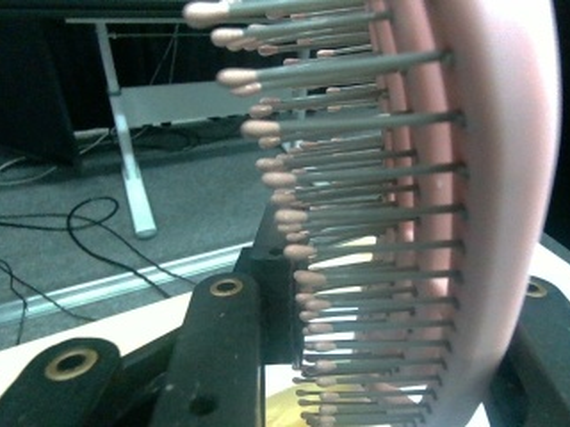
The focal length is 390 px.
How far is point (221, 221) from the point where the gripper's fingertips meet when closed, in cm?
138.6

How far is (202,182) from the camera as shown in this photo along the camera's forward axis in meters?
1.665

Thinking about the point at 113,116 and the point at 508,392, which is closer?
the point at 508,392

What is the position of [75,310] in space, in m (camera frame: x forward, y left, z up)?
(1.141, 0.589, -0.275)

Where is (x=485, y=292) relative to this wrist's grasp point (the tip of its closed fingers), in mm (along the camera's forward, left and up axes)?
(-55, -10, -5)

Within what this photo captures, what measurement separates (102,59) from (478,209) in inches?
60.75

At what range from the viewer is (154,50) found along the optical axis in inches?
61.02

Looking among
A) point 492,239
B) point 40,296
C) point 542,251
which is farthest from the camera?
point 40,296

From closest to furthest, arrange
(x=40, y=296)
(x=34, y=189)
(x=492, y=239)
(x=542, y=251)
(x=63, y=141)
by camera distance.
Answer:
(x=492, y=239) → (x=542, y=251) → (x=40, y=296) → (x=63, y=141) → (x=34, y=189)

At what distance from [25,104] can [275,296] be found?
159.3cm

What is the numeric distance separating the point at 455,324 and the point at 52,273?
1.397 meters

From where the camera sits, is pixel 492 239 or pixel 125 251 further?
pixel 125 251

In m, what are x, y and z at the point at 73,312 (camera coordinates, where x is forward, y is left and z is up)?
(1.137, 0.592, -0.279)

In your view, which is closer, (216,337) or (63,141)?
(216,337)

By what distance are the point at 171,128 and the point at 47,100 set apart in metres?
0.716

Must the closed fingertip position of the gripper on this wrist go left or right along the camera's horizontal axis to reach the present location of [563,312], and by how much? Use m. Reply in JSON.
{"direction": "right", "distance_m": 0.028}

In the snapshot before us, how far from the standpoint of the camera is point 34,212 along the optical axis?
144.9 centimetres

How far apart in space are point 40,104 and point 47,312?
696mm

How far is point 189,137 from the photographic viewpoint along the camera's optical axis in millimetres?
1958

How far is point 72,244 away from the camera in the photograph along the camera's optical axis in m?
1.337

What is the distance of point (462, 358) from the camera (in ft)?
0.211

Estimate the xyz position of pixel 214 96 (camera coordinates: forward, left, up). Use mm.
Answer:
(1585, 279, 472)

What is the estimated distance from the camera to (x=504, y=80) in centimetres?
4.3

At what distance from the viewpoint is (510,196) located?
4.8 cm

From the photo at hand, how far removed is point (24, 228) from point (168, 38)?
2.853ft

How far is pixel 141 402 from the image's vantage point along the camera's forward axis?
62 millimetres

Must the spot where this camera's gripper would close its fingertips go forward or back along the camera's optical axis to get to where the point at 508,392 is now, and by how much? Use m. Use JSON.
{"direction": "back", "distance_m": 0.049}
